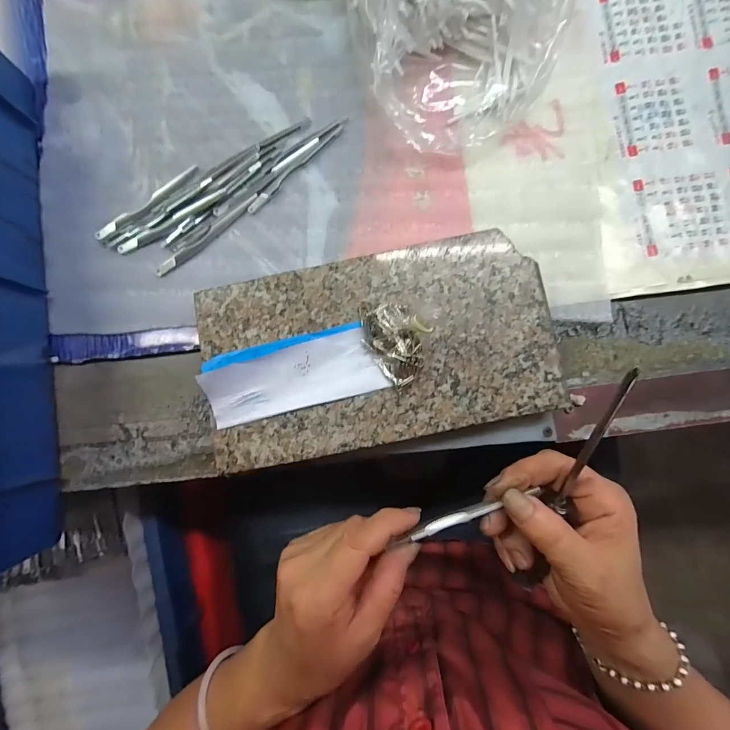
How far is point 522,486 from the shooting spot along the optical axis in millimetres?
206

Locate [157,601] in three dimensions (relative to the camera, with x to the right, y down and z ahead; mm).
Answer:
(-218, 248, 369)

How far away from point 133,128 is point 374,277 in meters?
0.26

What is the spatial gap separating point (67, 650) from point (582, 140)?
0.79 m

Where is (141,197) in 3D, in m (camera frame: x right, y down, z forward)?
(-0.190, -0.143, 0.300)

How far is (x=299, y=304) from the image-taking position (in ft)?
0.83

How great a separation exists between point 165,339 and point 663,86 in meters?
0.45

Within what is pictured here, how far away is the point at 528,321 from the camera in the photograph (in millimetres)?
239

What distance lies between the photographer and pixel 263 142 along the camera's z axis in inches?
11.55

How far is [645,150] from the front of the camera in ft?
0.91

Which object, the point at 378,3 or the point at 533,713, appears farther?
the point at 378,3

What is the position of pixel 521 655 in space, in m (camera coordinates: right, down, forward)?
(0.126, 0.234, 0.282)

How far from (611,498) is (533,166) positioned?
0.25 metres

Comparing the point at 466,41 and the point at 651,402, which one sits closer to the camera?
the point at 651,402

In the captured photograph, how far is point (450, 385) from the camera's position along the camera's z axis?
239 millimetres

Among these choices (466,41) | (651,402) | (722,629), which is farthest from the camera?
(722,629)

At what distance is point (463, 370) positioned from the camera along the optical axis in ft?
0.78

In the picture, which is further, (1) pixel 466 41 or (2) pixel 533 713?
(1) pixel 466 41

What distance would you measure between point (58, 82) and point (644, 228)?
0.51 m

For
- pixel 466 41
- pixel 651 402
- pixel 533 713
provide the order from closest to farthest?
pixel 533 713 → pixel 651 402 → pixel 466 41

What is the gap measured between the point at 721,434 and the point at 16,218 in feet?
4.38

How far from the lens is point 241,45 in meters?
0.31

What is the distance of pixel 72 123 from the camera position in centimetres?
31.0
